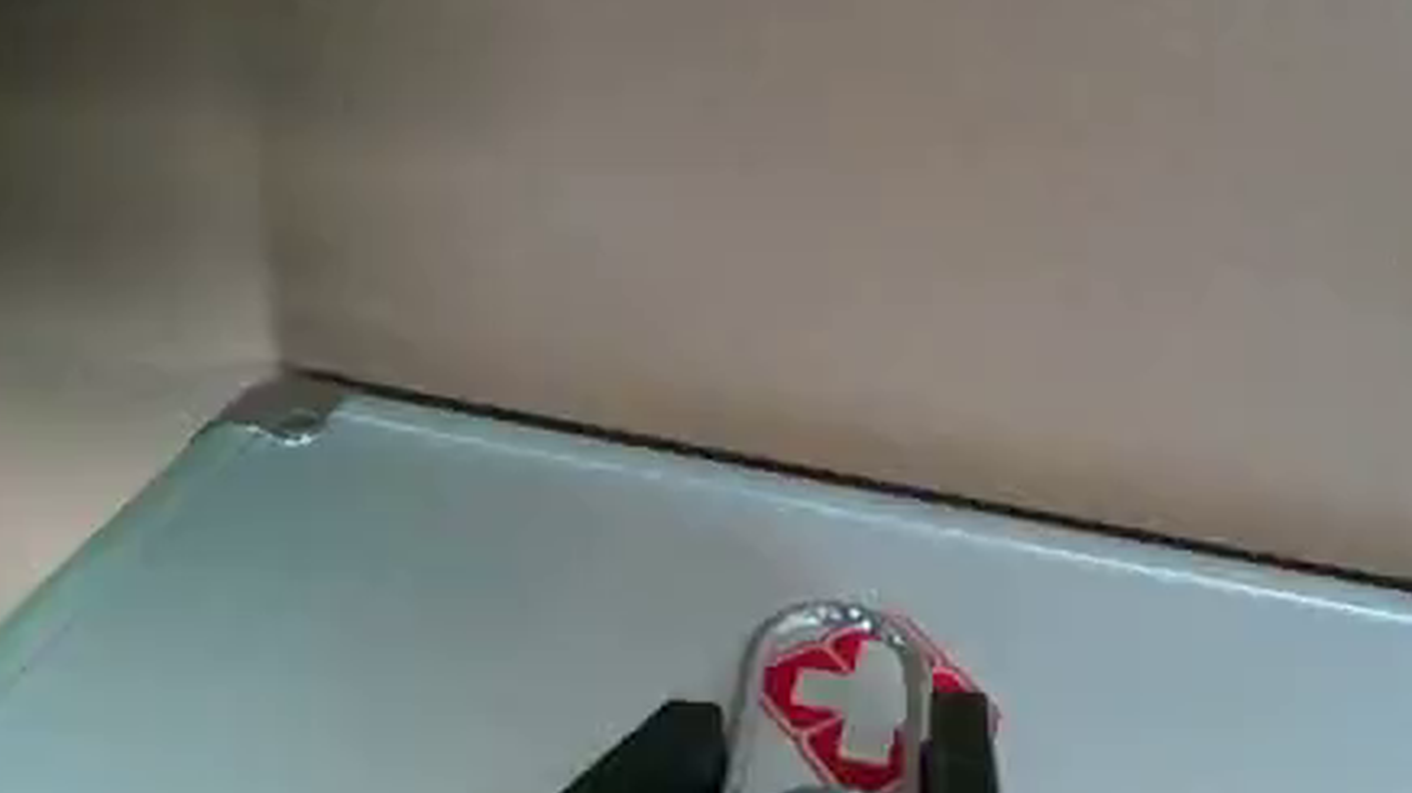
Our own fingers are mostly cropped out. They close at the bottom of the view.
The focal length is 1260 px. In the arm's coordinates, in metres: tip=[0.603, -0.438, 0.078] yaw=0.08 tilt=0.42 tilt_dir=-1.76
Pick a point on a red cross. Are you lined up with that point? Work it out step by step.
Red cross: pixel (850, 703)
Going straight down, the gripper lands at: (820, 754)
Error right in the image ~ 0.001 m
Error up in the image ~ -0.007 m, after correcting for the viewing angle (in raw pixels, the point is above the landing spot)
Image right, in the arm's axes = (cos(yaw), sin(yaw)) = (cos(0.08), sin(0.08)) = (0.997, 0.080)
Image up, in the arm's axes = (-sin(yaw), cos(yaw)) = (-0.080, 0.997)
Move = error right * image right + error up * image up = 0.001 * (0.997, 0.080) + (-0.007) * (-0.080, 0.997) = (0.002, -0.007) m
Goal = tip + move = (0.603, -0.438) + (0.002, -0.007) = (0.605, -0.445) m
Distance to move = sqrt(0.002**2 + (-0.007)**2) = 0.007 m
Lined up (within 0.02 m)? 0.007 < 0.02, so yes
